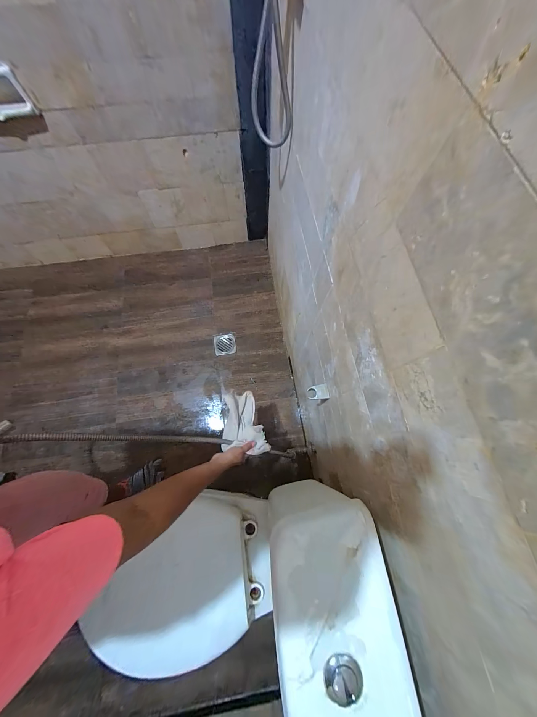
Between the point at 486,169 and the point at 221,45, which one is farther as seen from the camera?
the point at 221,45

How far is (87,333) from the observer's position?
3.965 feet

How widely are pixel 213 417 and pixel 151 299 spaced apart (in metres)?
0.75

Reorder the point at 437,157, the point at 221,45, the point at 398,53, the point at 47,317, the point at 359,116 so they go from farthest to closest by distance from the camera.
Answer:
the point at 47,317 → the point at 221,45 → the point at 359,116 → the point at 398,53 → the point at 437,157

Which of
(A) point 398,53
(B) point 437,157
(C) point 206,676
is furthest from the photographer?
(C) point 206,676

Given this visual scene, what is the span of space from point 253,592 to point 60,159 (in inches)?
61.87

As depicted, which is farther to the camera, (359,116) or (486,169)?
(359,116)

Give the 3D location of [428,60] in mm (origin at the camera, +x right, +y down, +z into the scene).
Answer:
(137, -254, 198)

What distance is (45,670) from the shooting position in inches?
33.05

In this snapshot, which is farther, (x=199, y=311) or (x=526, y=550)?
(x=199, y=311)

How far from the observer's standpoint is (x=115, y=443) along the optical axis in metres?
1.05

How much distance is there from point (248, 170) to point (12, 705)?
2181 millimetres

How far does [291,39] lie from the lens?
507 millimetres

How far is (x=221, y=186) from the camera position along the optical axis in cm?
108.8

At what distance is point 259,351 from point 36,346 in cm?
112.0

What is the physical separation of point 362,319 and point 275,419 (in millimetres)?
835

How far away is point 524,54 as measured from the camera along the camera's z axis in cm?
13.7

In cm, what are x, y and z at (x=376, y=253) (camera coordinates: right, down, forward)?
(14.5, -14.0, 31.0)

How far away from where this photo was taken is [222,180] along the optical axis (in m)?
1.06

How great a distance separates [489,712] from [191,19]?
1.42 meters

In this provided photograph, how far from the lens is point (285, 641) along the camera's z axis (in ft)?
1.03

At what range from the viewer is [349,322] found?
1.378 feet

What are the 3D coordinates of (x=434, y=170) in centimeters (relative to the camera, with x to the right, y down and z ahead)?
(14.7, -16.7, 20.5)
